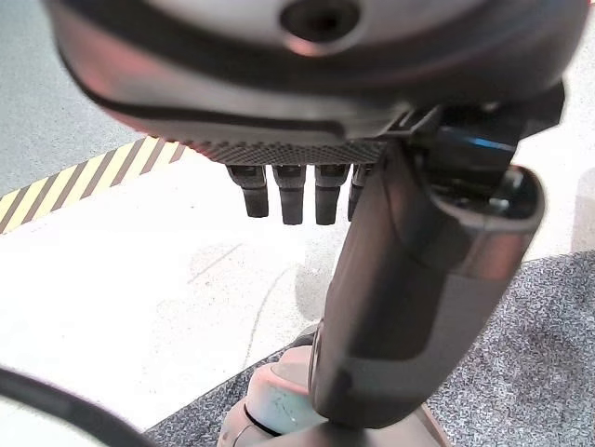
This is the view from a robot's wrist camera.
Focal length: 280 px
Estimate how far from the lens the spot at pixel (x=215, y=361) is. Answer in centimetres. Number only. 48.6
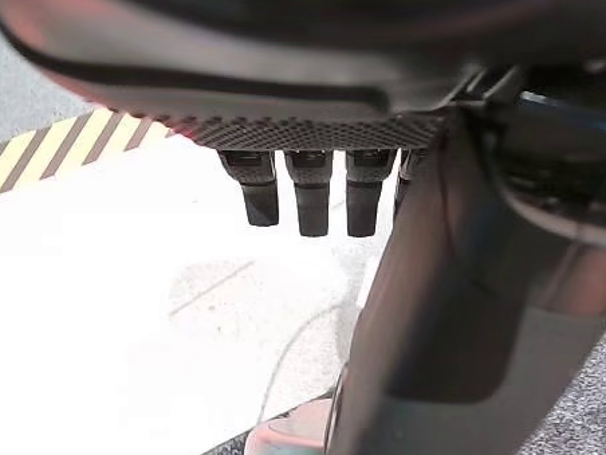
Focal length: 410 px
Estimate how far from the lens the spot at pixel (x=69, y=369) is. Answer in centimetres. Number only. 56.4
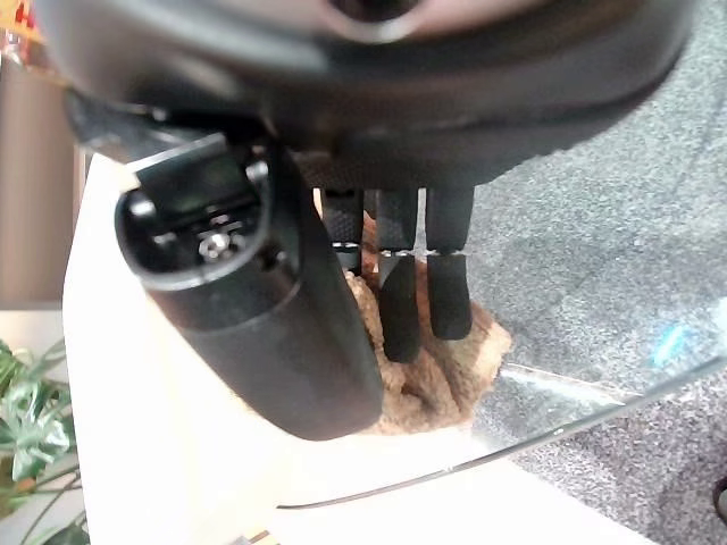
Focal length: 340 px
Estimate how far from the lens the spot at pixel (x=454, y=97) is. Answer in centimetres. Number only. 5.0
